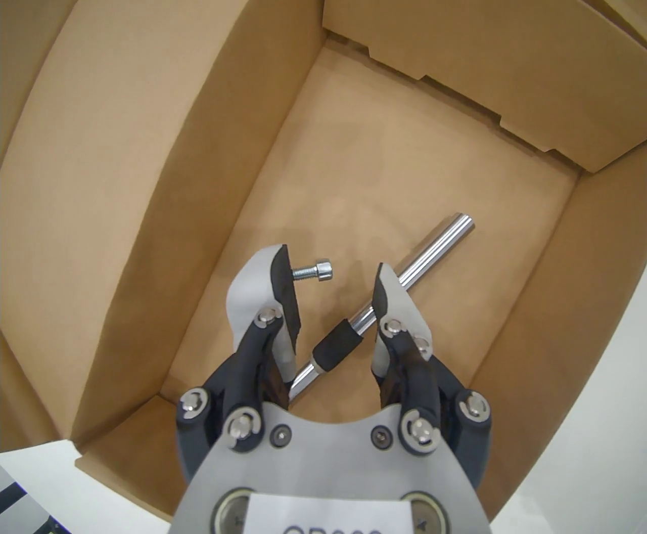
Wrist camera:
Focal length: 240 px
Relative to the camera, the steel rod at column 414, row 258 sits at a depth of 16.7 centimeters.
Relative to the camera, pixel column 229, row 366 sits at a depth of 8.0 centimeters.
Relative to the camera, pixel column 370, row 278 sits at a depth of 17.7 centimeters.
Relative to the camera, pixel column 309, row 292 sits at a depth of 17.9 centimeters.
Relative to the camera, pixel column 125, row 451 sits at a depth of 13.9 centimeters.
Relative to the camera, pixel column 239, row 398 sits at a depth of 6.7 centimeters.
